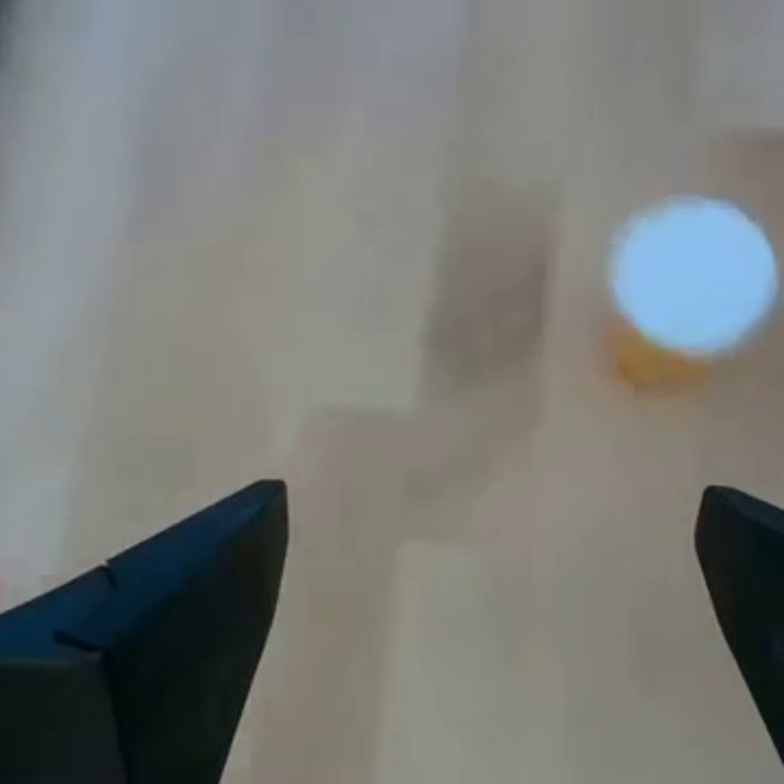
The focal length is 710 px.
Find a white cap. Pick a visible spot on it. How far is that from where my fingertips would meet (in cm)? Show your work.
Where the fingertips would meet: pixel (496, 522), depth ≈ 11.0 cm
White cap: pixel (693, 251), depth ≈ 19.9 cm
Ahead = object depth - fingertip depth = 19.9 - 11.0 = 8.9 cm
Right of the fingertips ≈ 6.4 cm
Down from the fingertips ≈ -6.1 cm
Straight-line distance = √(ahead² + right² + down²) = √(8.9² + 6.4² + (-6.1)²) = 12.5 cm
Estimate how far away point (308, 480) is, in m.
0.274
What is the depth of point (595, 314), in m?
0.270
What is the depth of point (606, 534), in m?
0.251
